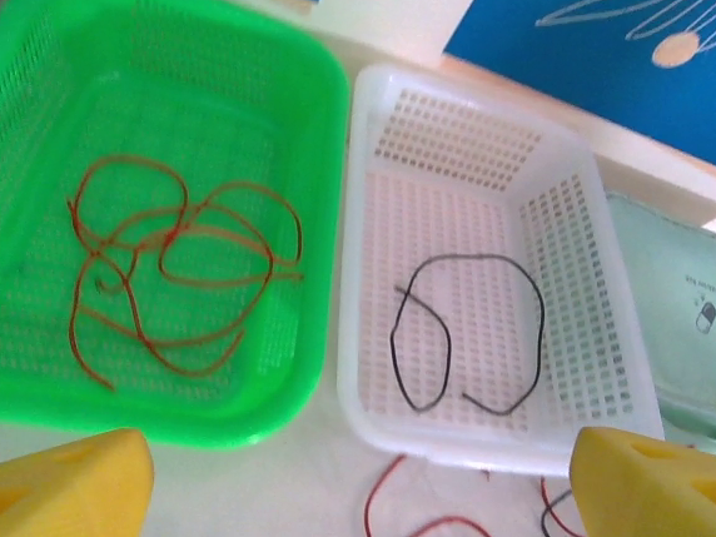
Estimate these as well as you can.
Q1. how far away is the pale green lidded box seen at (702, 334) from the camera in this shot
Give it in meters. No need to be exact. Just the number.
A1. 0.48

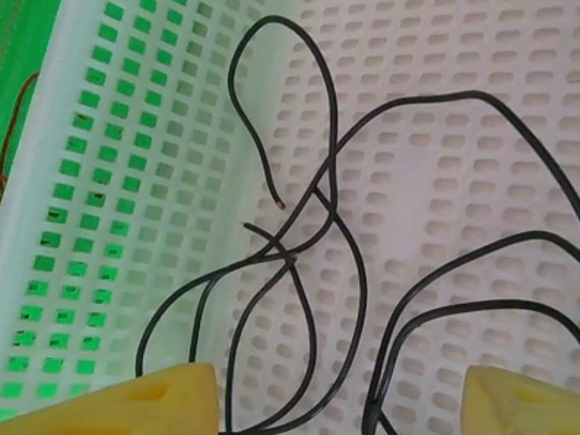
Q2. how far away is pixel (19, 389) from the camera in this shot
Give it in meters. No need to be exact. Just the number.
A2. 0.25

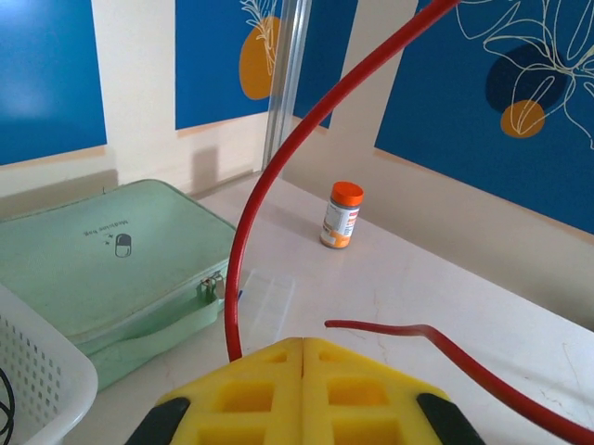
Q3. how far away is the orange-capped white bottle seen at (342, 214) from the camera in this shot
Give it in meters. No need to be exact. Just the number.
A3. 0.60

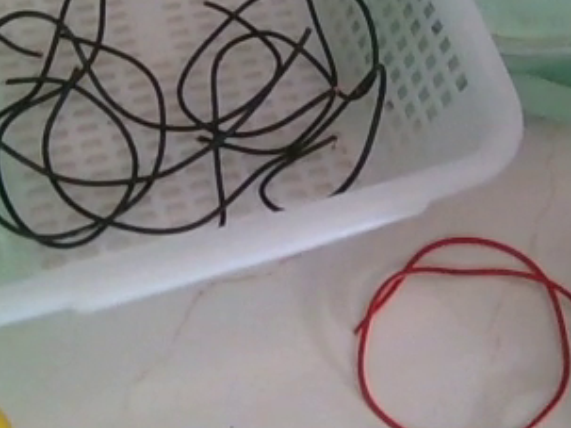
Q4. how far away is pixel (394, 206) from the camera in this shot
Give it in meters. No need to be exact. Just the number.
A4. 0.30

